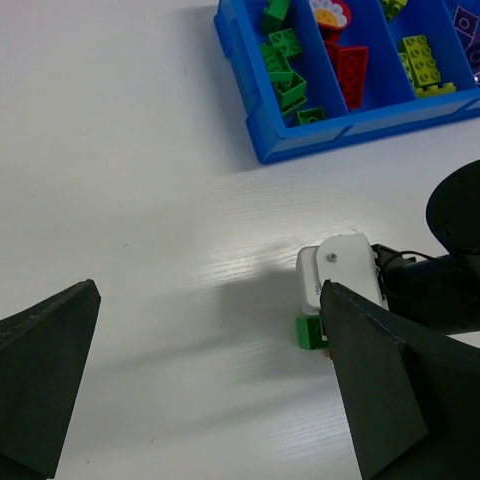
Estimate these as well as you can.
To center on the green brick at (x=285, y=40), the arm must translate right.
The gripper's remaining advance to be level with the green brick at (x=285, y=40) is 373 mm.
